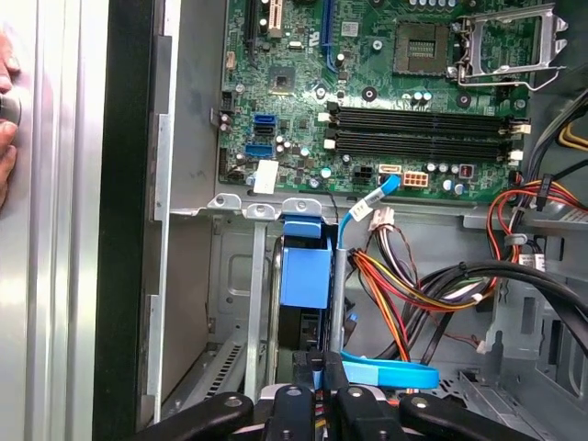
From the viewpoint of this photo, the disk at column 303, row 275 is 16.1 centimetres away.
The motherboard at column 386, row 101 has a depth from the camera of 29.3 centimetres.
For the point at column 363, row 402 versus the point at column 229, row 52, closer to the camera is the point at column 363, row 402.
The segment joining the point at column 429, row 170 and the point at column 540, row 143 has a length of 8.8 centimetres.
The depth of the point at column 304, row 62 is 29.5 centimetres.
The range from the camera to the point at column 222, row 384 is 23.5 centimetres.
The point at column 540, row 143 is at a depth of 27.9 centimetres.
Relative to the camera, the point at column 429, row 170 sits at a depth of 28.5 centimetres.
